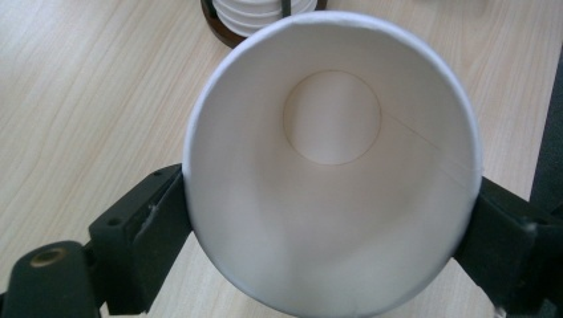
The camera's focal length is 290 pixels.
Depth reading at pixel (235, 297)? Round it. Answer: Approximately 20 centimeters.
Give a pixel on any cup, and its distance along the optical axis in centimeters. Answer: (332, 164), 15 centimeters
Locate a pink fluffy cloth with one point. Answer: This photo doesn't show any pink fluffy cloth.
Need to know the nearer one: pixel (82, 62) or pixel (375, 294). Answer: Pixel (375, 294), I think.
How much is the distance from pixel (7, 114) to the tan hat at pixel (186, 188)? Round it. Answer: I can't find the tan hat in this picture.
